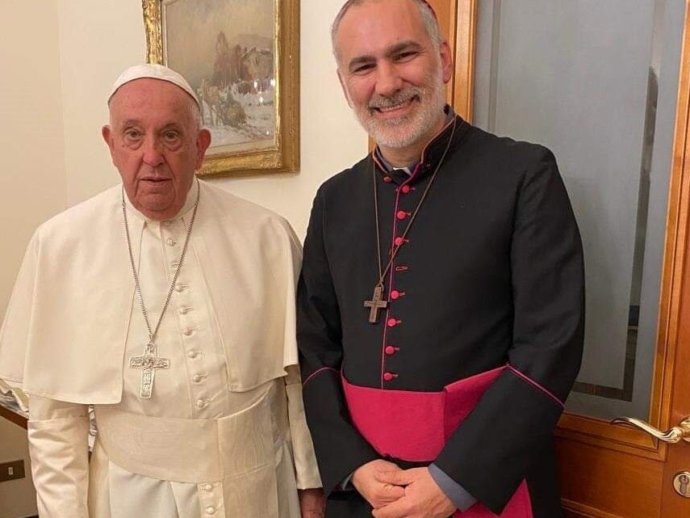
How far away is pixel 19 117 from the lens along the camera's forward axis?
3434 mm

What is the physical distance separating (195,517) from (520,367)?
0.84 m

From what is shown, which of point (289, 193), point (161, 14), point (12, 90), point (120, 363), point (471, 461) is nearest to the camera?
point (471, 461)

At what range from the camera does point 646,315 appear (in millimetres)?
1332

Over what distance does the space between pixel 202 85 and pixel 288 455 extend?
1.58 m

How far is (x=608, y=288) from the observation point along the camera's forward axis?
139cm

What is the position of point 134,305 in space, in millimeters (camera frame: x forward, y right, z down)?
(1456, -507, 113)

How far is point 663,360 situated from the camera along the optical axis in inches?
50.4

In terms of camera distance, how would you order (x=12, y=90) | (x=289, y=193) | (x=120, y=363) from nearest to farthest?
(x=120, y=363), (x=289, y=193), (x=12, y=90)

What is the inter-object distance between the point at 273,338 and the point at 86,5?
2.65 m

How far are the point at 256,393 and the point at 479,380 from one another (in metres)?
0.59

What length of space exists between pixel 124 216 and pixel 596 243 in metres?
1.15

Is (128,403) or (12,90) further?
(12,90)

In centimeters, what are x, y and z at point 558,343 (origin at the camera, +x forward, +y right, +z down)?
(112, 40, 16)

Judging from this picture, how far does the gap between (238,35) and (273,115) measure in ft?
1.25

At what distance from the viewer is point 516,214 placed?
119 cm

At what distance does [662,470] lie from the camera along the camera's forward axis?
1.30 m

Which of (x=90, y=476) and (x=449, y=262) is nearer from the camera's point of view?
(x=449, y=262)

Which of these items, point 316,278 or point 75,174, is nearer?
point 316,278

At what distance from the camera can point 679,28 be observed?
4.06 feet

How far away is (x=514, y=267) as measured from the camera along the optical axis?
1177 mm

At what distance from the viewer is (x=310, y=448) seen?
156cm

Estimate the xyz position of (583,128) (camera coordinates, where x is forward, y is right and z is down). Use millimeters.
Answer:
(1401, 555, -303)
